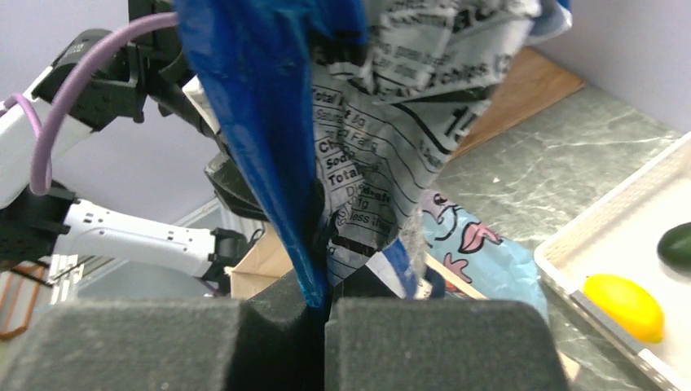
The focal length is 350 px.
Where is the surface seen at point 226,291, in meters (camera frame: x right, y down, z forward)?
(-0.211, 0.163, 0.592)

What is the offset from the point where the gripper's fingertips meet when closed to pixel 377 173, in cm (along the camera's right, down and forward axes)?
(1.1, -2.3, -7.1)

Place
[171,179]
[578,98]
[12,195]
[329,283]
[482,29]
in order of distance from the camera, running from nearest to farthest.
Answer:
[482,29]
[329,283]
[12,195]
[578,98]
[171,179]

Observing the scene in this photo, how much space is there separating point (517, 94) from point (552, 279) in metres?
0.421

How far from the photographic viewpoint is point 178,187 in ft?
2.731

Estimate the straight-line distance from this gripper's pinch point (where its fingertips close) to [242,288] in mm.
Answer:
315

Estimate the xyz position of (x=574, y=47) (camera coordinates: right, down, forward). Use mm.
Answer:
(426, -279, 668)

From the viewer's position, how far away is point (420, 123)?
0.066 m

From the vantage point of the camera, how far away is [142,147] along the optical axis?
2.410 feet

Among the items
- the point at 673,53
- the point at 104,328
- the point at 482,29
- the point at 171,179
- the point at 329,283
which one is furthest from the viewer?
the point at 171,179

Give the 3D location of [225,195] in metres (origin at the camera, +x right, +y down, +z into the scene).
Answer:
(-0.118, 0.002, 0.330)

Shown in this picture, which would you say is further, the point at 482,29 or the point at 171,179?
the point at 171,179

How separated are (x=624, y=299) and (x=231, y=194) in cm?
45.0

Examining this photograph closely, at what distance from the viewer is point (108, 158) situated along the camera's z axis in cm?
72.4

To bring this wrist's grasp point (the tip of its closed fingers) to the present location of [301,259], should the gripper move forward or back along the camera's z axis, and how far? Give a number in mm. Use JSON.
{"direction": "back", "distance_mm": 73}

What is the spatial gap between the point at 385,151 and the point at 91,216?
0.523 meters

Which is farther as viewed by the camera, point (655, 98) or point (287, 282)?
point (655, 98)

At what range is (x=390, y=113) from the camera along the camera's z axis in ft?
0.222

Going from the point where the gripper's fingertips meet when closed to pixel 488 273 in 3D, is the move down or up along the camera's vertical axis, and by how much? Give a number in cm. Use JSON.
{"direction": "down", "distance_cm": 8.7}

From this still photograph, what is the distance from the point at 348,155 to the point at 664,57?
0.678 m

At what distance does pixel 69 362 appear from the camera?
3.0 cm

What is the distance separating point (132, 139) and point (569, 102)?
86.7 cm

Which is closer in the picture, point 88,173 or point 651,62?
point 651,62

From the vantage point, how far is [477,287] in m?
0.477

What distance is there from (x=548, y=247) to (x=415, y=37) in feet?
1.568

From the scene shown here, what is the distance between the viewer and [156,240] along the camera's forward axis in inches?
19.81

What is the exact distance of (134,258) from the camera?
50.0cm
